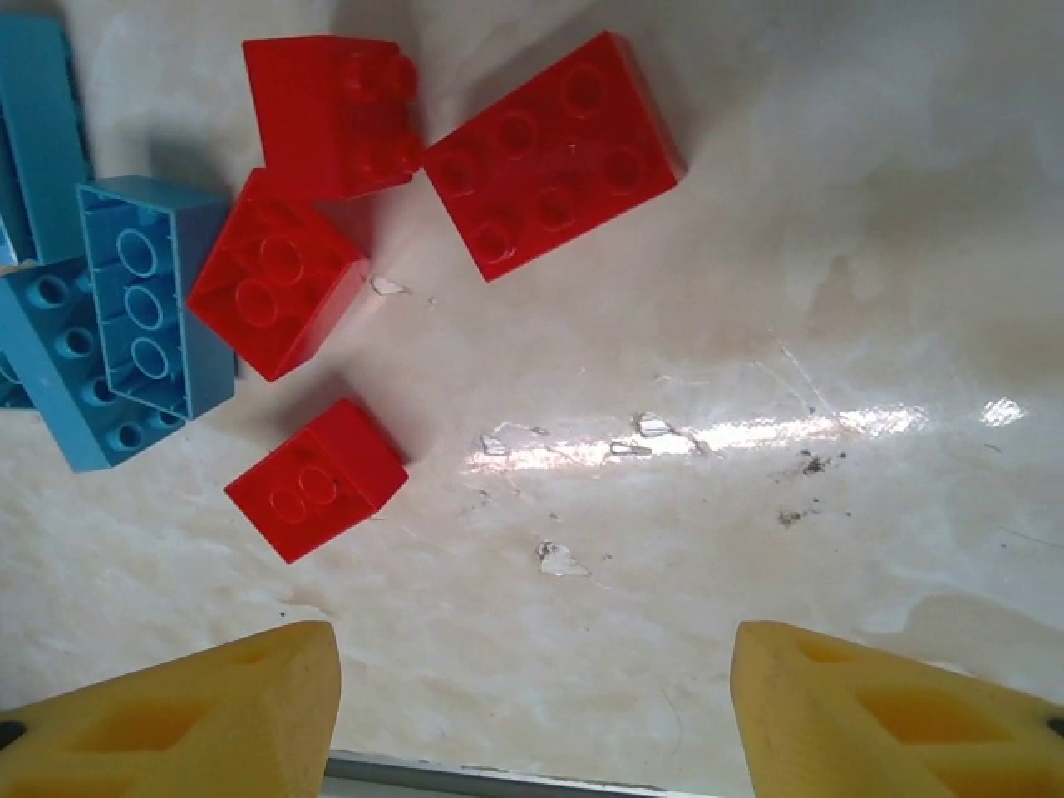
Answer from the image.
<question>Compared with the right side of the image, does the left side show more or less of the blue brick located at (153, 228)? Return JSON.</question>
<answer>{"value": "more"}</answer>
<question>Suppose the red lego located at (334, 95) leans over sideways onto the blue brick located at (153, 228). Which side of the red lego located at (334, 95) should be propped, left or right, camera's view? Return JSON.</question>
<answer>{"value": "left"}</answer>
